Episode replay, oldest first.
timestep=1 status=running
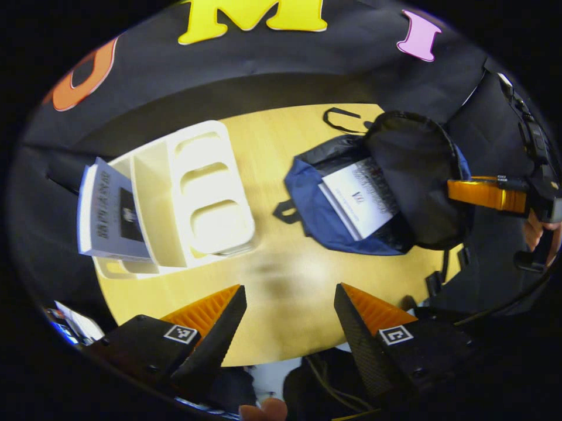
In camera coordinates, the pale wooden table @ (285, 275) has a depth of 35 cm.
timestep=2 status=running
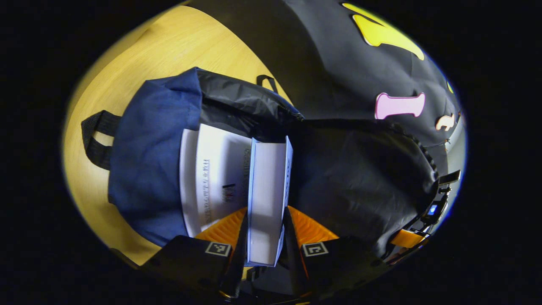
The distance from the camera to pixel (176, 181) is 13 cm.
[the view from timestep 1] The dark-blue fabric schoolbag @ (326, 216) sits 38 cm from the camera.
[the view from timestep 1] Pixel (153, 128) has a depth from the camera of 42 cm.
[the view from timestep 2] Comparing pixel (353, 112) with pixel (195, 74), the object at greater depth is pixel (353, 112).
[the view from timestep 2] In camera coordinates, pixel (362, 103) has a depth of 40 cm.
